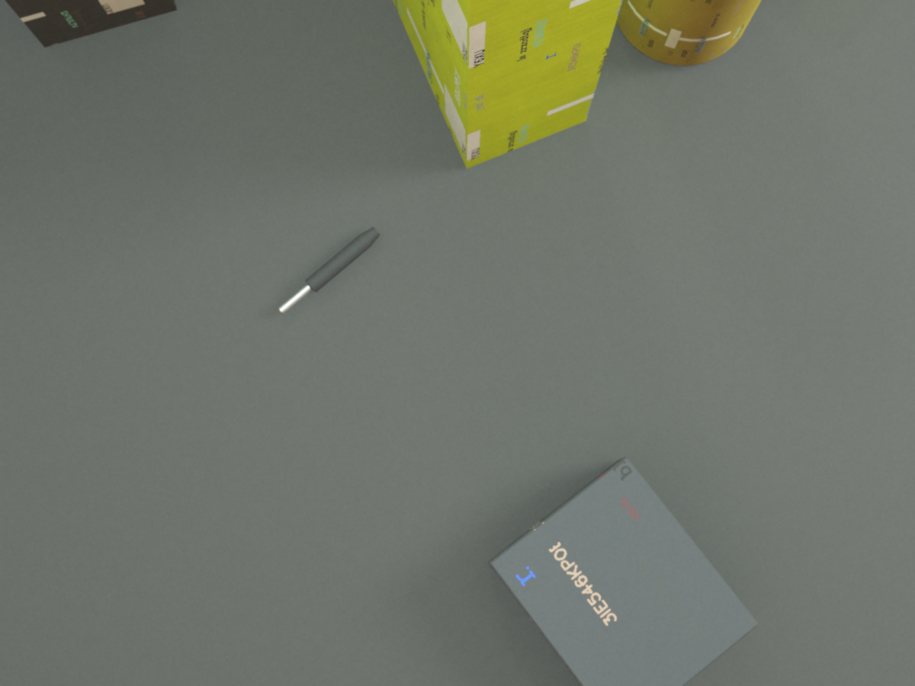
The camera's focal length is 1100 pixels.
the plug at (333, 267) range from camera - 50.2 cm
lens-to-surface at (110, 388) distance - 50.0 cm
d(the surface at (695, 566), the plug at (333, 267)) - 20.6 cm
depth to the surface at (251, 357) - 50.2 cm
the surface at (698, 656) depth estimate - 45.1 cm
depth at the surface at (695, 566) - 45.7 cm
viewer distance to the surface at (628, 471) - 46.4 cm
